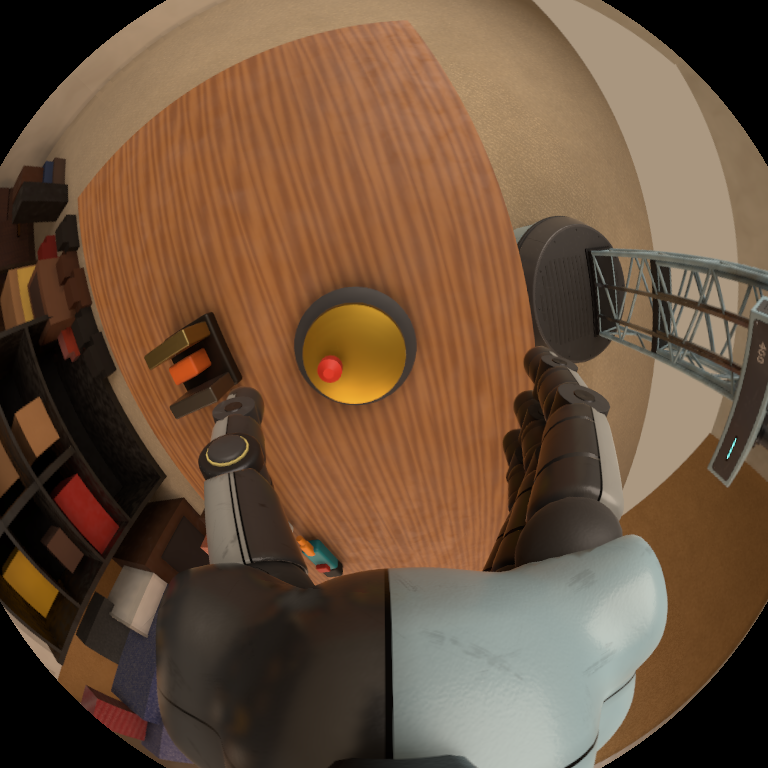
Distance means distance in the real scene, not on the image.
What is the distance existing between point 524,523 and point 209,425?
46.1 centimetres

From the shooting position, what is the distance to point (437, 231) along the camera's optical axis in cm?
29.5

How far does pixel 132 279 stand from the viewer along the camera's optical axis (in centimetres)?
27.0

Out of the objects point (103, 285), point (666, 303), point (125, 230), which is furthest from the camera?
point (666, 303)

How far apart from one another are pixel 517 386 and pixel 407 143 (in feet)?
1.28

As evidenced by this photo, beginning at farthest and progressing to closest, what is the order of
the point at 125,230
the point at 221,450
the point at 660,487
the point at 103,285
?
1. the point at 660,487
2. the point at 103,285
3. the point at 125,230
4. the point at 221,450

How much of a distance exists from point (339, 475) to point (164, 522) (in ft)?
5.70

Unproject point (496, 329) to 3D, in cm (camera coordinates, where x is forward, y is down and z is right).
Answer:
(35.0, -7.8, 16.0)

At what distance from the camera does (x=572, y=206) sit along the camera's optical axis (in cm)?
85.7

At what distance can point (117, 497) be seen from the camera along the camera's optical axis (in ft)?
3.79

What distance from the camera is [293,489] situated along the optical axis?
0.44m

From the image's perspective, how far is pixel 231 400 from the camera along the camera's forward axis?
0.14 m

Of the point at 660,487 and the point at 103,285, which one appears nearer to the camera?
the point at 103,285

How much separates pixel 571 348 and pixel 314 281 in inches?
37.15

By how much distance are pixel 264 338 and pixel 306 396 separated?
0.10 m

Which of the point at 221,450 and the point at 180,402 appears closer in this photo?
the point at 221,450

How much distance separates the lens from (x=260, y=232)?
278mm

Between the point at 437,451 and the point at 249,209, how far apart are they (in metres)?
0.46

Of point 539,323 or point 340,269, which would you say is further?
point 539,323

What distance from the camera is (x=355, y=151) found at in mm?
245

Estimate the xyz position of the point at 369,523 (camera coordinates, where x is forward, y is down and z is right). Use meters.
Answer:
(0.489, 0.283, -0.029)

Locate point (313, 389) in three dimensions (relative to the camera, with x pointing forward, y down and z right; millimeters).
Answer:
(367, 8, -100)

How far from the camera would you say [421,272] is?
12.41 inches
